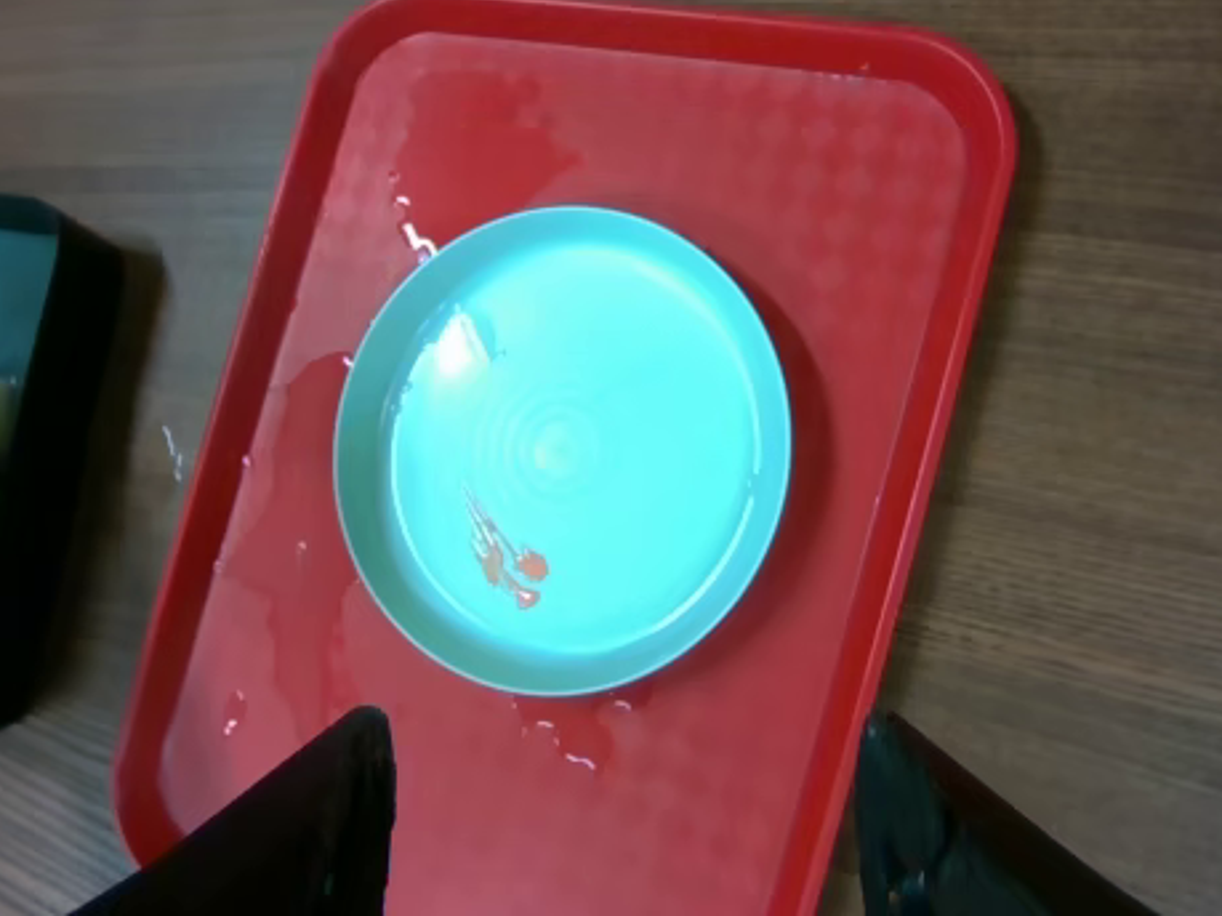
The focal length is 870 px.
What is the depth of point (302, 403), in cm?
38.5
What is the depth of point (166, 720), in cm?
38.8
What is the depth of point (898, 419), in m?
0.305
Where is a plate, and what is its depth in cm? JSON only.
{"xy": [563, 424], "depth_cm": 34.3}
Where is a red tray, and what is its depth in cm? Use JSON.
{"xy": [805, 139], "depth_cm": 32.7}
